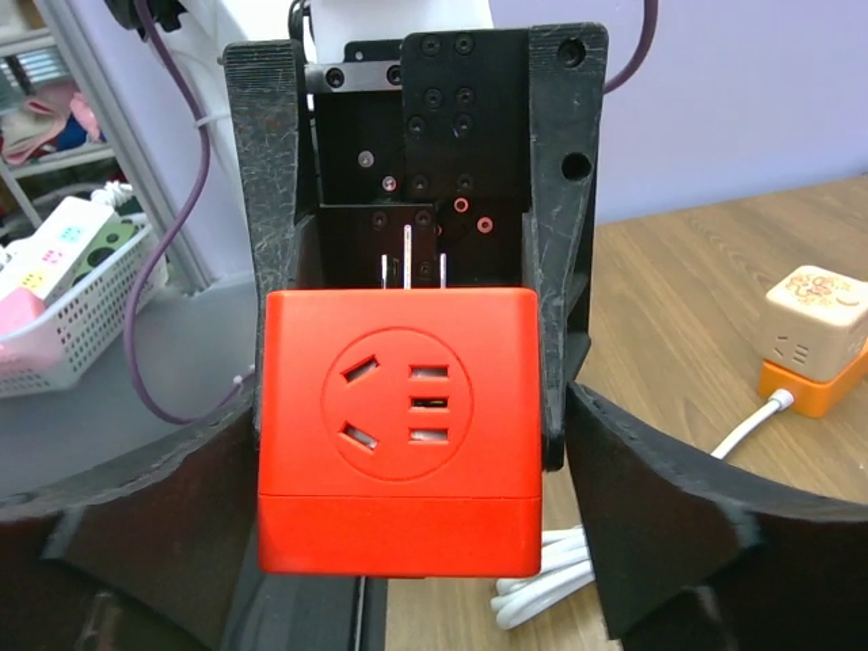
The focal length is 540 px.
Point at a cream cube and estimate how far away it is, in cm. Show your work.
Location: (815, 319)
Edges: (798, 373), (832, 271)
Span in the image = sqrt((832 - 798)**2 + (373 - 271)**2) = 108 px
Actual span ~ 7.7 cm
Depth = focal length * actual span / span in the image = 540 * 7.7 / 108 = 38.5 cm
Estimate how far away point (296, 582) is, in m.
0.368
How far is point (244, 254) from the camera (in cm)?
81.9
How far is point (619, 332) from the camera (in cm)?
51.9
